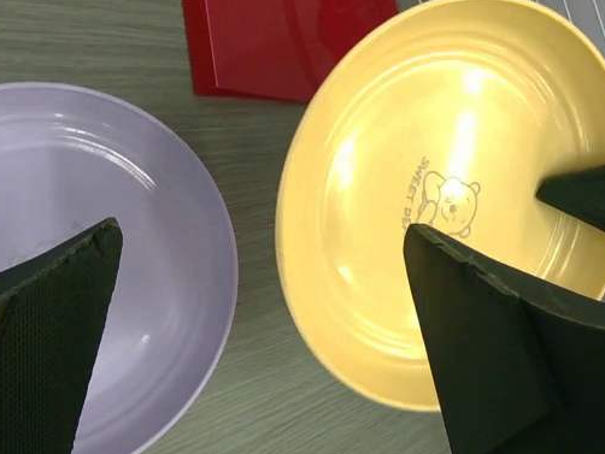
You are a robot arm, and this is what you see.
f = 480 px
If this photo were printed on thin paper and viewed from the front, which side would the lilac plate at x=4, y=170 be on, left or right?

left

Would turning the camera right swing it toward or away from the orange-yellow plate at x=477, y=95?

toward

